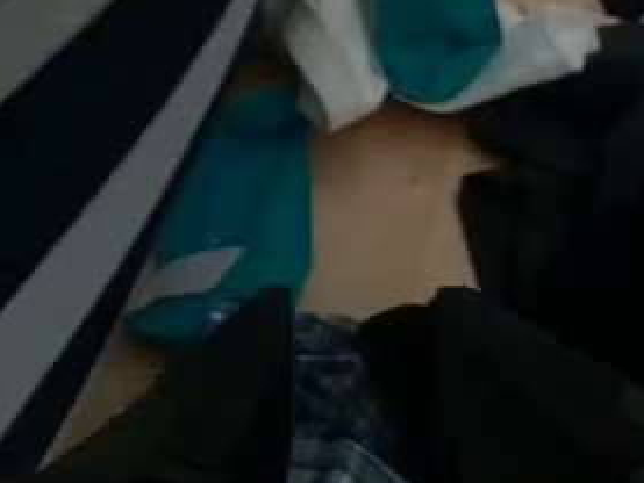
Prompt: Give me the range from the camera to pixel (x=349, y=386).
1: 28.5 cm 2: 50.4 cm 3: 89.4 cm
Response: 1

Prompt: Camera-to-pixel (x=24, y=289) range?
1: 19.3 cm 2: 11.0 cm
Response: 1

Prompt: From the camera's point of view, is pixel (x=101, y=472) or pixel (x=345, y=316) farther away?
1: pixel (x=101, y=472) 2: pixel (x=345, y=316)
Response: 2

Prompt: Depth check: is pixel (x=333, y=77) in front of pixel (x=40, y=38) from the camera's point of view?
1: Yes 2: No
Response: 2

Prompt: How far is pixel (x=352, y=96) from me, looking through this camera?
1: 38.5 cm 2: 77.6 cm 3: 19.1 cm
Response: 1

